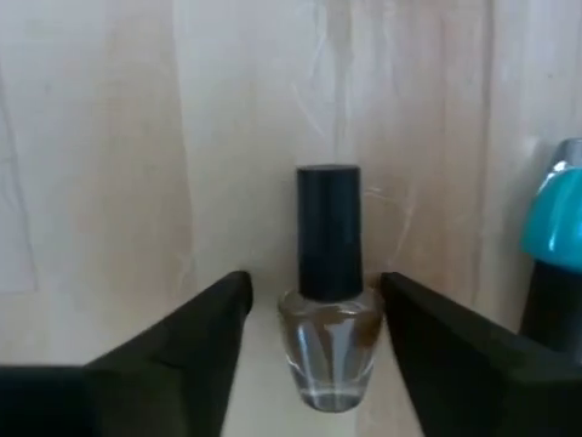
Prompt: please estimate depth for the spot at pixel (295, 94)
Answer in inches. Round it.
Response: 4 in

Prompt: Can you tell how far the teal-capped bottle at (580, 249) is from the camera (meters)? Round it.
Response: 0.09 m

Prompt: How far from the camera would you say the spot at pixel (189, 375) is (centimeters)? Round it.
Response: 6 cm

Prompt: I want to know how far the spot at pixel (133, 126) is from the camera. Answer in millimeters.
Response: 91 mm

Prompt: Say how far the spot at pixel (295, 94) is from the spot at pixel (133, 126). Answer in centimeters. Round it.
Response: 4 cm

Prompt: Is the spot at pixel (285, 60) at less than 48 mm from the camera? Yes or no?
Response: no

